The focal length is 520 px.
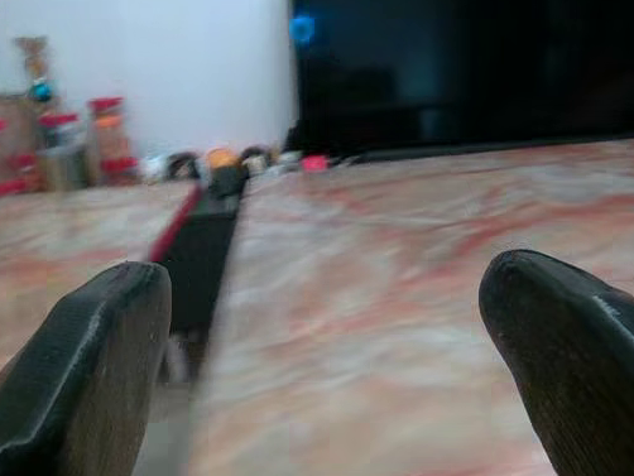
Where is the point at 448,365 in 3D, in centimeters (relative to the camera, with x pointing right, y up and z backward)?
(8.1, -7.9, -32.3)

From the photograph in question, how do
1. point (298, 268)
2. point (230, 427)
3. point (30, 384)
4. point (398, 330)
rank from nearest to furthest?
point (30, 384) → point (230, 427) → point (398, 330) → point (298, 268)

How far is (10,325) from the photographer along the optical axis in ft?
1.395

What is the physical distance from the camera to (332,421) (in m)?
0.283

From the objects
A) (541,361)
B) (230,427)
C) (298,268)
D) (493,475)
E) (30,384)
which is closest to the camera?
(30,384)

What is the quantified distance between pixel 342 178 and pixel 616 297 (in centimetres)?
77.8

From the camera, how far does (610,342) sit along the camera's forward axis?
0.068 m

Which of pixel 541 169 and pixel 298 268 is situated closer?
pixel 298 268

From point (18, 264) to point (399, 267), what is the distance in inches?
16.71

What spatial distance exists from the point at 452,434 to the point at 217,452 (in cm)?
12.1

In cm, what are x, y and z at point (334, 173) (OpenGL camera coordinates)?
(2.8, 10.8, -87.5)

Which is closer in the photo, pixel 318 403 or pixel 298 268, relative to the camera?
pixel 318 403

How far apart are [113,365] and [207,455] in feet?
0.722

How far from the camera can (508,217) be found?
1.880 ft

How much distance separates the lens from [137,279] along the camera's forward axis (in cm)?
8.7

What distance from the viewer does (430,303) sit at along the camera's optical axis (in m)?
0.402

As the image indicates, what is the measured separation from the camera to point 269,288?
1.493ft

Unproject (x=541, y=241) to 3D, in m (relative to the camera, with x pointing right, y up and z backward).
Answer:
(0.212, -0.004, -0.499)

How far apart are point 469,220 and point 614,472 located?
53.1cm

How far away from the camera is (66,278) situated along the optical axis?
51.6 cm

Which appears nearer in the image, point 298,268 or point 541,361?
point 541,361

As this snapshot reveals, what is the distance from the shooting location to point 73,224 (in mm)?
739
